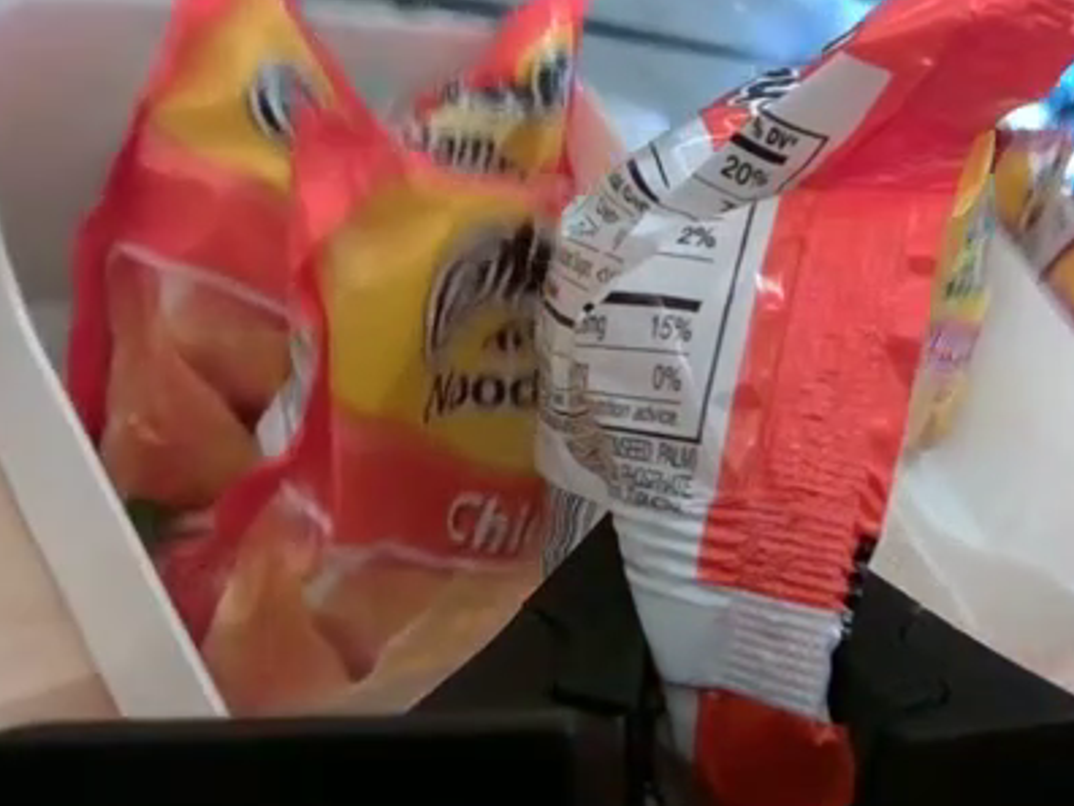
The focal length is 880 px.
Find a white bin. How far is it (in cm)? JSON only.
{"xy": [36, 408], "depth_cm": 13.8}
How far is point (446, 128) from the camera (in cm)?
17.0
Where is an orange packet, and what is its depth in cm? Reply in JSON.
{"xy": [825, 356], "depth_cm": 7.3}
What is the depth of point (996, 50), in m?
0.07
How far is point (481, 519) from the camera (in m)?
0.14
